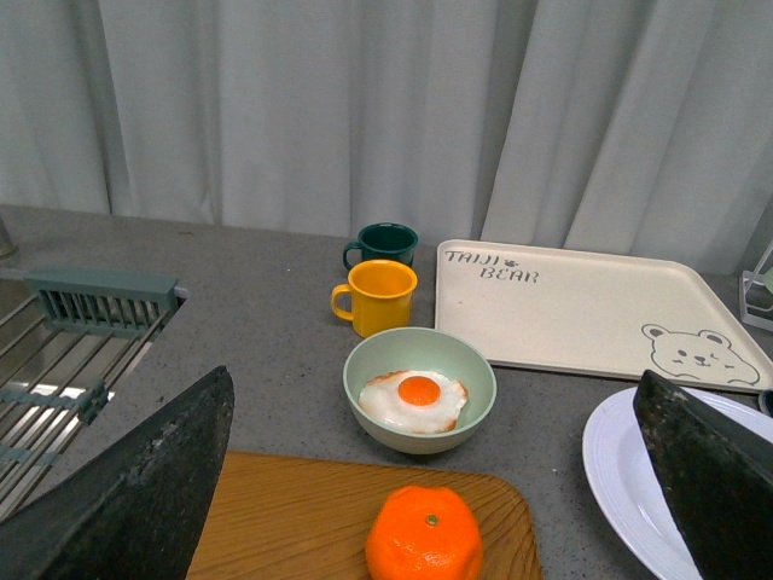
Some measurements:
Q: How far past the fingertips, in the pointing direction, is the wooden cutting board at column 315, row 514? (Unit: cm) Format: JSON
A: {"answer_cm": 15.1}
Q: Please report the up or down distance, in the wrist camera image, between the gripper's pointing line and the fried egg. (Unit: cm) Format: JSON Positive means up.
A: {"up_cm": -23.6}
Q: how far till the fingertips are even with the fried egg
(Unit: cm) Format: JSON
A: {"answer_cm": 25.7}
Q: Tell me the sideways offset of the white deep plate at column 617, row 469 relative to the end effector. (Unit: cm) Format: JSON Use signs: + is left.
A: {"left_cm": -17.9}
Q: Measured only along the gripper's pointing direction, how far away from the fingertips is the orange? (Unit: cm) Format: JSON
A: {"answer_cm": 10.2}
